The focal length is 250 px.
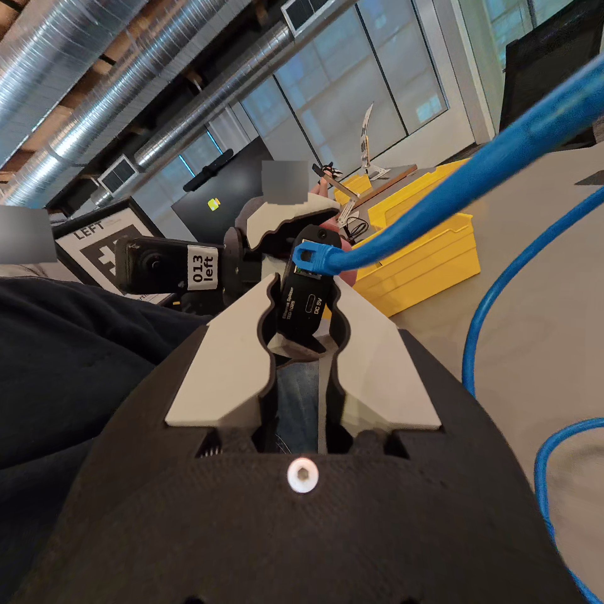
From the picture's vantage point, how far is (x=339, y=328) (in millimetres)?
99

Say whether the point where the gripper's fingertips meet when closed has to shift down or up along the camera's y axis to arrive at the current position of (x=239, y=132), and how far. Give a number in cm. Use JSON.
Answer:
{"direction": "up", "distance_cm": 289.2}

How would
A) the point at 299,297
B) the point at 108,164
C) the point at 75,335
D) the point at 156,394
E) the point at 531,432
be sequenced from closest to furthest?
the point at 156,394, the point at 299,297, the point at 531,432, the point at 75,335, the point at 108,164

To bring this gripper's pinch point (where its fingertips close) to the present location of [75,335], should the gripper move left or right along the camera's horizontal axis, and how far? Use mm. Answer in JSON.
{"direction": "left", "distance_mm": 275}

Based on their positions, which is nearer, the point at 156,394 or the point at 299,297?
the point at 156,394

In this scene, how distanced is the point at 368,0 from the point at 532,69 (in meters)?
4.49

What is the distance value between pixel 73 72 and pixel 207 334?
11.300ft

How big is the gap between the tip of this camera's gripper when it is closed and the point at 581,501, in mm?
243

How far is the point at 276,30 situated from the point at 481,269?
4734 millimetres

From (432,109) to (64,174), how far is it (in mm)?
5562

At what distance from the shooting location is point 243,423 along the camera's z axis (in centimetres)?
6.8

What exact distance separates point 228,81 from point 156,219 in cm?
265.7

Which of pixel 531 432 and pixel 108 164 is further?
pixel 108 164

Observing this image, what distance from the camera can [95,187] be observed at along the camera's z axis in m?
4.51

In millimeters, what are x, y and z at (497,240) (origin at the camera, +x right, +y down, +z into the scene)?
(374, -117, 486)

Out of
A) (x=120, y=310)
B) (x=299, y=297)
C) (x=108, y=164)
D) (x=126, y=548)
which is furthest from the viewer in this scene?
(x=108, y=164)

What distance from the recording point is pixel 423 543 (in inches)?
1.63

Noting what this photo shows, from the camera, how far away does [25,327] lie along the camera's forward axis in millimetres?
281

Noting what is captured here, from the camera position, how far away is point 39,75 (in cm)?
201.1

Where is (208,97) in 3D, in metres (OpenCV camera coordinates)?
(-1.406, -3.054, 3.794)

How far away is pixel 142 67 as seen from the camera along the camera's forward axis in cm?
253.9

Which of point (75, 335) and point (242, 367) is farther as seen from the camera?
point (75, 335)

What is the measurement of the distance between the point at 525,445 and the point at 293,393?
0.32 metres

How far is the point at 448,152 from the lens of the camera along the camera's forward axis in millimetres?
4495

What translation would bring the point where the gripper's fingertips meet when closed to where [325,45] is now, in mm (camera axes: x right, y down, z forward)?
(363, -4028, 3836)

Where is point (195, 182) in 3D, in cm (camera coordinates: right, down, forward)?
(-149.1, -166.2, 353.7)

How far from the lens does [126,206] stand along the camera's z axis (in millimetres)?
730
